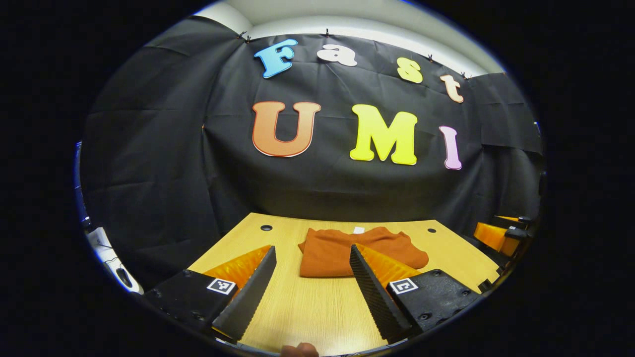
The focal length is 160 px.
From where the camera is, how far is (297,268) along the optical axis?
1.286 ft

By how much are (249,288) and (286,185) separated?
2.141 ft

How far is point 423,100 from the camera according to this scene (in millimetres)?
618

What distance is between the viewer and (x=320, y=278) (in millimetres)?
356

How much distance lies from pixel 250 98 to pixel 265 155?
355 mm

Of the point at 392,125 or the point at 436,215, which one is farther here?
the point at 436,215

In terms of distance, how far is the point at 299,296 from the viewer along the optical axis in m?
0.280

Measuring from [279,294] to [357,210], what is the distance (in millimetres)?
562

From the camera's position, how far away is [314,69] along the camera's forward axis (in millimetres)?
617

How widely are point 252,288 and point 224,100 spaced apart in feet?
2.951

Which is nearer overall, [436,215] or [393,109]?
[393,109]

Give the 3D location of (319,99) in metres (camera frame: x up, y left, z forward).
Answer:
(0.438, -0.013, 0.648)

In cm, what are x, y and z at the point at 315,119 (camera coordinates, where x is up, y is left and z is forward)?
(31.8, 0.5, 66.4)

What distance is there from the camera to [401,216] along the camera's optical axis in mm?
748

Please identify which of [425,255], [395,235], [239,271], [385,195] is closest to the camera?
[239,271]

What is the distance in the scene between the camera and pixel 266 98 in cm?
64.8

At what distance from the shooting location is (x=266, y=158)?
68.9 cm
